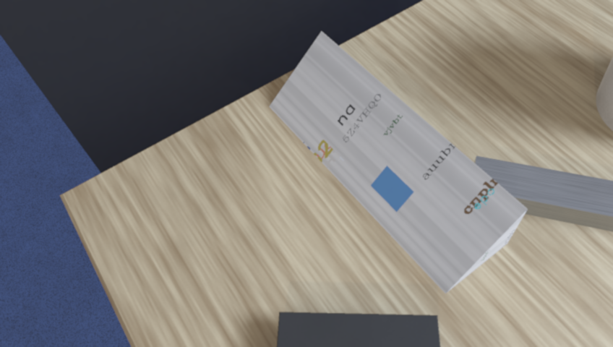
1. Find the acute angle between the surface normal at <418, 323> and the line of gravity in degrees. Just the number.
0
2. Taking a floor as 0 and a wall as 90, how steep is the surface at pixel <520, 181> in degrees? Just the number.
0
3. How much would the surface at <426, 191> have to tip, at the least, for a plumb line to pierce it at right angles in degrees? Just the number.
40
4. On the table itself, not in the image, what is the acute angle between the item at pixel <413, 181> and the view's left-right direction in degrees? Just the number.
54
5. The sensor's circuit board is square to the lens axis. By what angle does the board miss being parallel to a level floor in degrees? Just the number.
33
